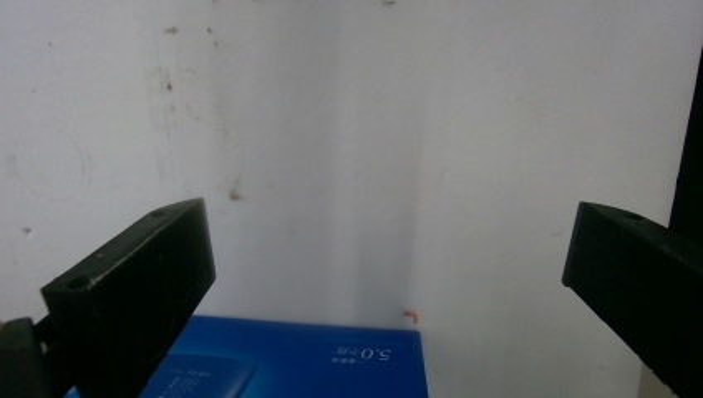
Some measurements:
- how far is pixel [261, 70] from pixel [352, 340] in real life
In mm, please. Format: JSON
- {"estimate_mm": 171}
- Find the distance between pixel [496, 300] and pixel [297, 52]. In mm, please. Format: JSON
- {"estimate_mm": 193}
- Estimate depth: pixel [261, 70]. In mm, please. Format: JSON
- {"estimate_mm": 209}
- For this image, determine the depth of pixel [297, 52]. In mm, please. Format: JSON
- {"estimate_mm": 205}
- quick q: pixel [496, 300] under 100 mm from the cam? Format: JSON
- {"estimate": false}
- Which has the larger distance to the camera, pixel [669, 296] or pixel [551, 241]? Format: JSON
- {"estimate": "pixel [551, 241]"}
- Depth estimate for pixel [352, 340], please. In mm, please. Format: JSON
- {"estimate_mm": 220}
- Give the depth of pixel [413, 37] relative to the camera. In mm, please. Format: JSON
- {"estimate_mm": 198}
